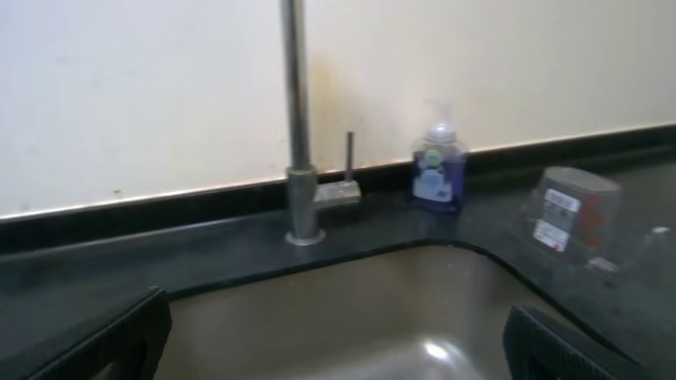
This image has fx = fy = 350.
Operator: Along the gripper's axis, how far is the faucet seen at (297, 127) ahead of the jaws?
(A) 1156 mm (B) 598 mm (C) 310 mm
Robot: (C) 310 mm
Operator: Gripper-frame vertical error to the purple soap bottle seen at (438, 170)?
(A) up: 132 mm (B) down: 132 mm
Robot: (B) down: 132 mm
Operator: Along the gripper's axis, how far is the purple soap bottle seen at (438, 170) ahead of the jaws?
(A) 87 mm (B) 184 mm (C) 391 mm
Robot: (C) 391 mm
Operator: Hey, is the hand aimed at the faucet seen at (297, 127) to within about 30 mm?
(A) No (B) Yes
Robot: (A) No
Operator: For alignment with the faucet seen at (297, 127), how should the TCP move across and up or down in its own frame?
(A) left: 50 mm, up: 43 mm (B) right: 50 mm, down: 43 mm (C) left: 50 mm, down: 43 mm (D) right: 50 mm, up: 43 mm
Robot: (C) left: 50 mm, down: 43 mm
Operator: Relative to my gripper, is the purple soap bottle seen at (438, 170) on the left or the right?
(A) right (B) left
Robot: (A) right
